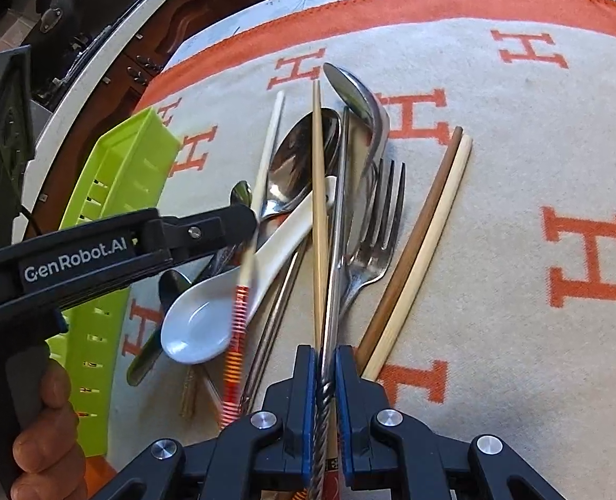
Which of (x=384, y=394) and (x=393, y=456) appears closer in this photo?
(x=393, y=456)

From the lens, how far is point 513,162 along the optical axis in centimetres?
12.9

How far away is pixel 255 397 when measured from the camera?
14.6cm

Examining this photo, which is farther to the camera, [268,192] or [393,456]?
[268,192]

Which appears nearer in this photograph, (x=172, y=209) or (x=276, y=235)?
(x=276, y=235)

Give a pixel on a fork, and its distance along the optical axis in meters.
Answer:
(376,233), 0.145 meters

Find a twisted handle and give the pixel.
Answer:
[322, 401]

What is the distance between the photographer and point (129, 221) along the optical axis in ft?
0.34

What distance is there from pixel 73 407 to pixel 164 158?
0.699 feet

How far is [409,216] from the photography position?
144mm

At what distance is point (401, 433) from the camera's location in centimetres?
6.8

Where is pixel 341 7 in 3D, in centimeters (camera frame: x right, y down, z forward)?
(2.9, -23.7, 24.7)

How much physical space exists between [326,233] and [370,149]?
0.04 m

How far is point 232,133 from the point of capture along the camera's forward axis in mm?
233

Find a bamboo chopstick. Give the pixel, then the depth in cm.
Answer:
[318,180], 15.5 cm

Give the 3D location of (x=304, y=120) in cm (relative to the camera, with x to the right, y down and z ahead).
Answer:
(-0.2, -7.5, 17.7)

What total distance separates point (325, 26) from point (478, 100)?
17.3cm

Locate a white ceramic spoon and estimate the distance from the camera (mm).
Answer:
(197, 322), 159 mm

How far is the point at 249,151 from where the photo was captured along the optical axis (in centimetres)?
21.4

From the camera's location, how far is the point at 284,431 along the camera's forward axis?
7.3 cm

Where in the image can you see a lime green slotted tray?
[118, 170]

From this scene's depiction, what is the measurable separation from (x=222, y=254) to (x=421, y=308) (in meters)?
0.11
